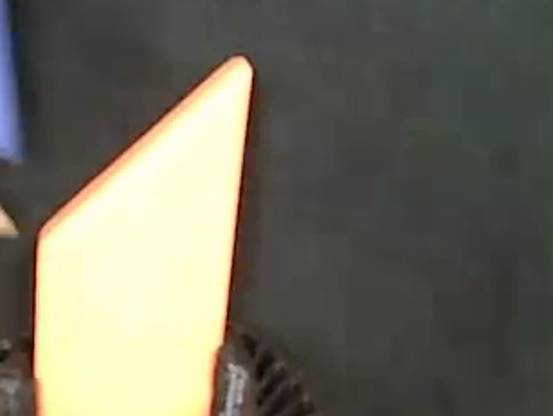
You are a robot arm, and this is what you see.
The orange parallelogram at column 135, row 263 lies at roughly 11.2 cm from the camera.
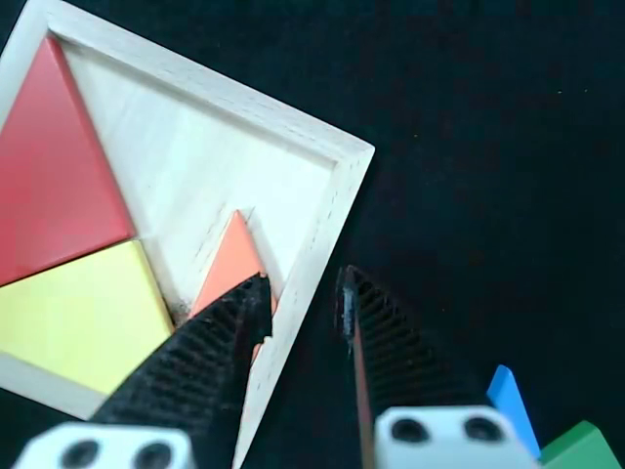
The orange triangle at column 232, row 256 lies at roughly 15.4 cm from the camera.
